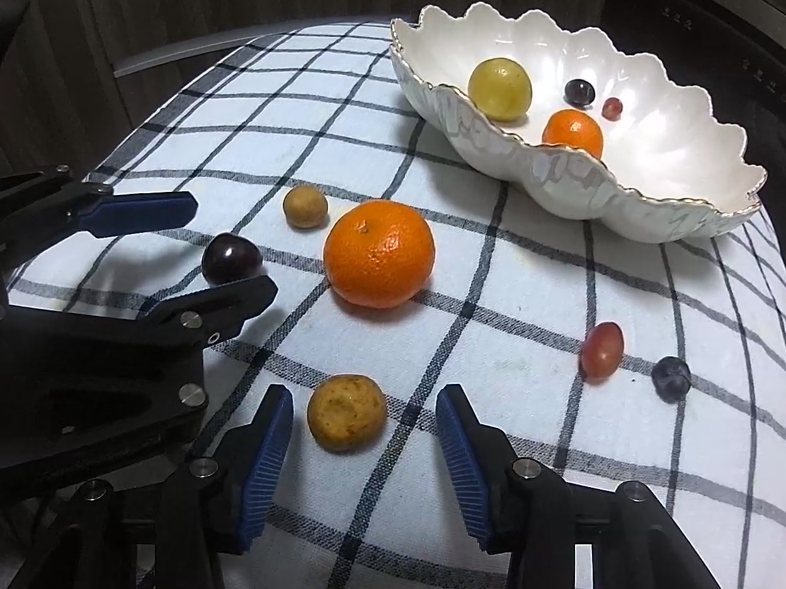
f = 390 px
To push the dark berry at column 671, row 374 out of the shot without it ever being centred, should the camera turn left or right? Answer: left
Which edge should a side-to-side scan start from, right or left, if the dark berry is meant to come after the large orange at column 381, row 249? Answer: left
